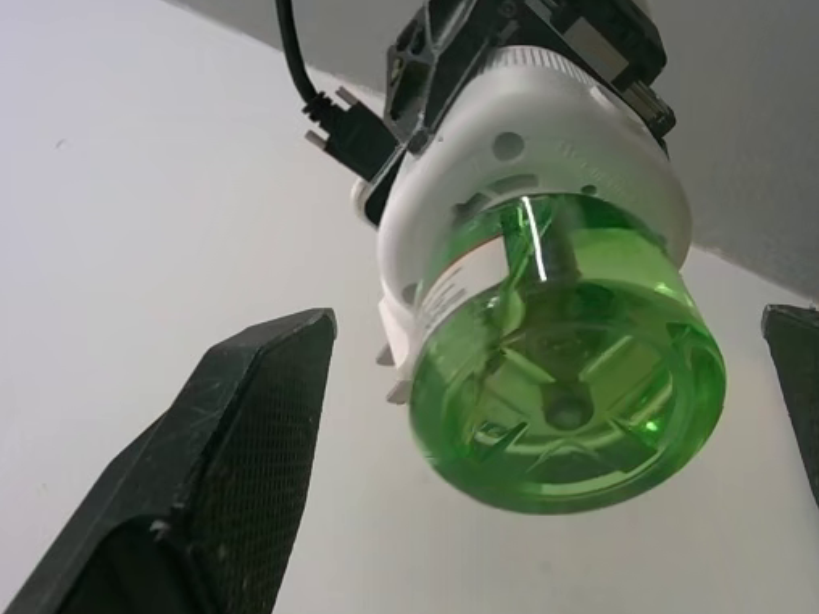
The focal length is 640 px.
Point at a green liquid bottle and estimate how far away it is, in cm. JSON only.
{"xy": [569, 374], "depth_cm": 9.7}
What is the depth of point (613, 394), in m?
0.100
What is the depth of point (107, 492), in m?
0.060
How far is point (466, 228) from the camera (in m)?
0.117
